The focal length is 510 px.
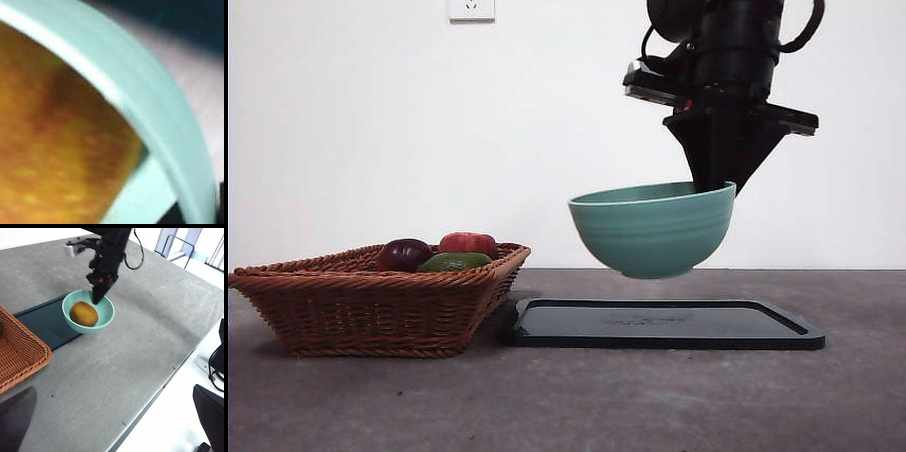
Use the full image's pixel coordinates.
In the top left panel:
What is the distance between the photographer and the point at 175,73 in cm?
21.7

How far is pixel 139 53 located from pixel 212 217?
4.0 cm

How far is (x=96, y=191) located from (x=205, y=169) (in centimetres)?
3.0

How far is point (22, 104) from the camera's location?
0.404 ft

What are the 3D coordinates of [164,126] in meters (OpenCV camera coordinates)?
(0.010, 0.003, 0.096)

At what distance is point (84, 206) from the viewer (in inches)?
5.00

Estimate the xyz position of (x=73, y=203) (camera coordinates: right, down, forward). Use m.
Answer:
(-0.009, 0.021, 0.125)

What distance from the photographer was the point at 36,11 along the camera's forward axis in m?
0.092

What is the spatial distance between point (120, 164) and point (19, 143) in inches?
1.01

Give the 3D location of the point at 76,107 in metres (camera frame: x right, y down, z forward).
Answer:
(-0.008, -0.001, 0.126)

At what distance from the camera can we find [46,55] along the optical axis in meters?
0.127

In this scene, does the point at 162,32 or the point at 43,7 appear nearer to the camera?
the point at 43,7

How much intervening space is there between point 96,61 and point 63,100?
0.040 metres

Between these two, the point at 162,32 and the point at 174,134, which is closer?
the point at 174,134

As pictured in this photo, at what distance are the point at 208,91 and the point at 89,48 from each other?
0.437ft

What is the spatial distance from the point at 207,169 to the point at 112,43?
36mm

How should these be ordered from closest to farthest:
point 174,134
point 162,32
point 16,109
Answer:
1. point 174,134
2. point 16,109
3. point 162,32

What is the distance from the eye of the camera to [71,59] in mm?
84

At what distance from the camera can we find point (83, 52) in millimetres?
86

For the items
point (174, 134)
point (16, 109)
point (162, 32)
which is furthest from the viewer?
point (162, 32)

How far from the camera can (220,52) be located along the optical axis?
0.204 metres

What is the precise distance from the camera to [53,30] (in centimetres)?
8.6
